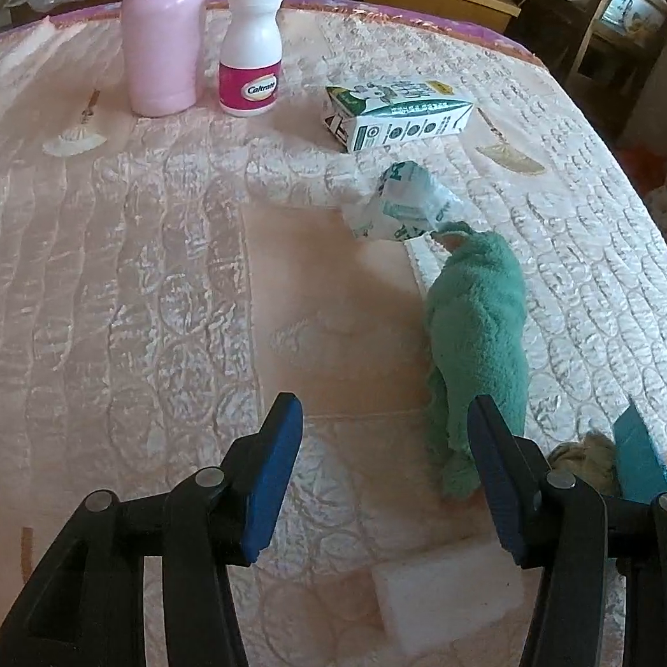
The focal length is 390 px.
Suppose the frame gets spun around a half turn. Would the white pill bottle at (251, 51) then be to the left or right of the crumpled white-green wrapper?
Right.
If this photo were turned upside down, would the crumpled white-green wrapper show up to the right or left of the white pill bottle at (251, 51)?
Left.
In a coordinate system for this image where y increases upward, would the crumpled white-green wrapper get a higher y value than the pink bottle at (164, 16)?
No.
